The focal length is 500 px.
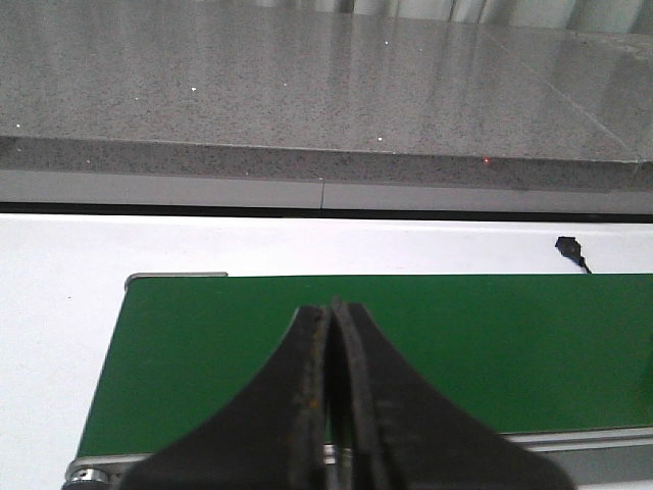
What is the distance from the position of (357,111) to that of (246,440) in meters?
0.619

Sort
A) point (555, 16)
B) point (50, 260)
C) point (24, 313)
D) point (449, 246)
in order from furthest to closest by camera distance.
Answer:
point (555, 16), point (449, 246), point (50, 260), point (24, 313)

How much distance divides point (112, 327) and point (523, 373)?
0.344 metres

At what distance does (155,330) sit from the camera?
365 millimetres

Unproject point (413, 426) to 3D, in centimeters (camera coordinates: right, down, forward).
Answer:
(1.1, 2.6, 6.5)

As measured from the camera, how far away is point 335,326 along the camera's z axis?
0.354ft

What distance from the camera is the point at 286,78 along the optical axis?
0.733m

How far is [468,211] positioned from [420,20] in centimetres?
62.4

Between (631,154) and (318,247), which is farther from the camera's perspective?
(631,154)

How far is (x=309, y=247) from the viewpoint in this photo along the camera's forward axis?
1.865ft

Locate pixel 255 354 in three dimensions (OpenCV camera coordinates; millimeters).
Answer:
(-51, 94, 354)

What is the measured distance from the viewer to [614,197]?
25.44 inches

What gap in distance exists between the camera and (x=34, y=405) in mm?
381

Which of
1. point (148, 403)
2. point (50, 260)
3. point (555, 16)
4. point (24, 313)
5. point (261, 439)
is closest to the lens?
point (261, 439)

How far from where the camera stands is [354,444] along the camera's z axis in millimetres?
70

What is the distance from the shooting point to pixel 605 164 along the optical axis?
59.8cm

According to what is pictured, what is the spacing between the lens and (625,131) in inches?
26.60

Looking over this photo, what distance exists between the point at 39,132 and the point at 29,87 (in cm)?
13.1

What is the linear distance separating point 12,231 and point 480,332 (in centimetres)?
49.0

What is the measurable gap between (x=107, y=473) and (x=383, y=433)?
281 millimetres

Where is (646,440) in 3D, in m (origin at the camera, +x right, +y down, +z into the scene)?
(0.212, 0.145, 0.335)

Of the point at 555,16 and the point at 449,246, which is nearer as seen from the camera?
the point at 449,246

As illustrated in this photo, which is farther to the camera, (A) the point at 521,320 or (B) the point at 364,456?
(A) the point at 521,320
